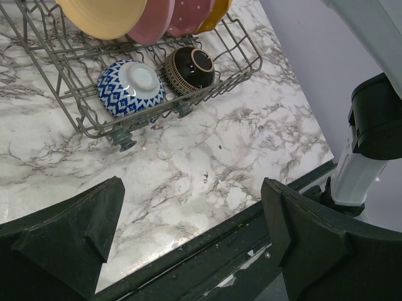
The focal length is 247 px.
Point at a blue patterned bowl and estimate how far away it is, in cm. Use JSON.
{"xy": [131, 86], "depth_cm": 38.1}
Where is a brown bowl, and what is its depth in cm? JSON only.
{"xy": [189, 70], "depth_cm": 46.7}
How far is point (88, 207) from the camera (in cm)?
10.7
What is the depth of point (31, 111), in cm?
34.8
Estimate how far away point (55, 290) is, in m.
0.084
